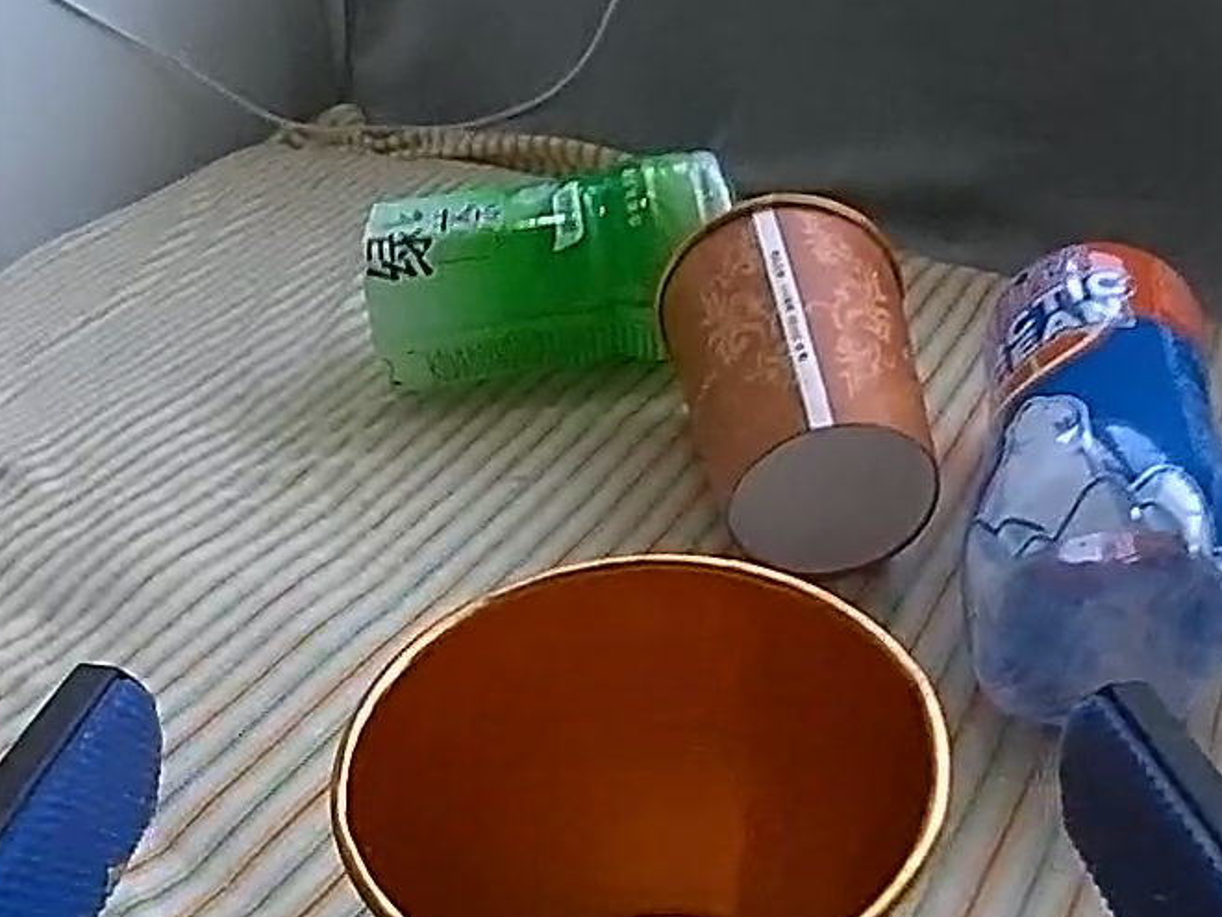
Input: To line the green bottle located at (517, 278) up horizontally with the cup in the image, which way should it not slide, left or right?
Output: left
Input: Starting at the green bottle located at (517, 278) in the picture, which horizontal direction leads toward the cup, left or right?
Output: right
